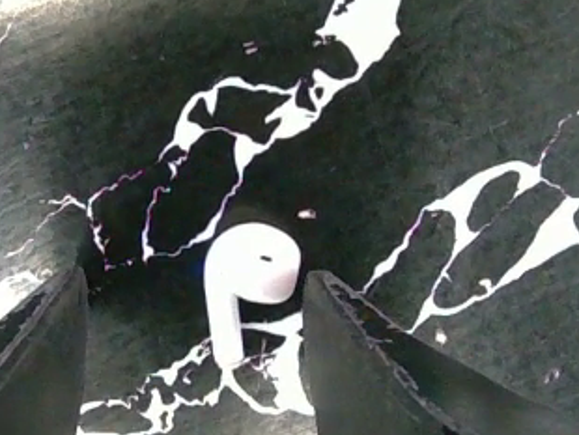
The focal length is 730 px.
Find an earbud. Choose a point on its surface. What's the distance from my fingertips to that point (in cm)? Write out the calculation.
Where the fingertips would meet: at (189, 282), depth ≈ 14.9 cm
Earbud: at (254, 262), depth ≈ 14.8 cm
Forward = object depth - fingertip depth = 14.8 - 14.9 = -0.1 cm
Right of the fingertips ≈ 1.3 cm
Down from the fingertips ≈ -0.4 cm
Distance = √(forward² + right² + down²) = √((-0.1)² + 1.3² + (-0.4)²) = 1.4 cm
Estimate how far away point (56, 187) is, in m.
0.150
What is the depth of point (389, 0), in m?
0.142
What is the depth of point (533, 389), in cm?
15.6
